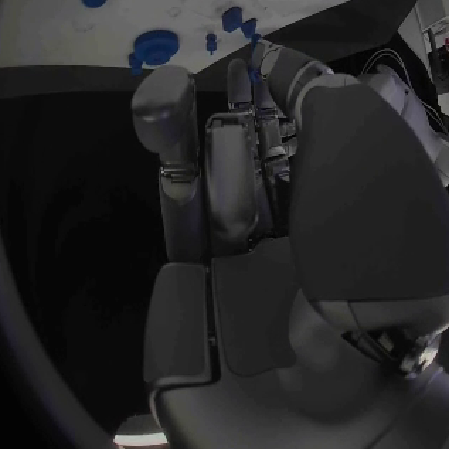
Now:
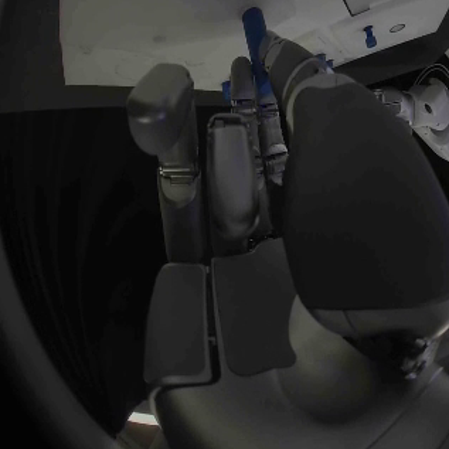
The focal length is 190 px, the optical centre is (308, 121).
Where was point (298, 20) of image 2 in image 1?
out of view
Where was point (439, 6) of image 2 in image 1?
out of view
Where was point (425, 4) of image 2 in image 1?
out of view
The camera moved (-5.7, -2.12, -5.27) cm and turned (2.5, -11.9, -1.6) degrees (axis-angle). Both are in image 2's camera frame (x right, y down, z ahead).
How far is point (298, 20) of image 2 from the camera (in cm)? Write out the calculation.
Same point in image 1: out of view, so can't triangulate
Depth ≈ 17.7 cm
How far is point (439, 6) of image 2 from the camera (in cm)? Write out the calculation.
Same point in image 1: out of view, so can't triangulate
Depth ≈ 19.7 cm
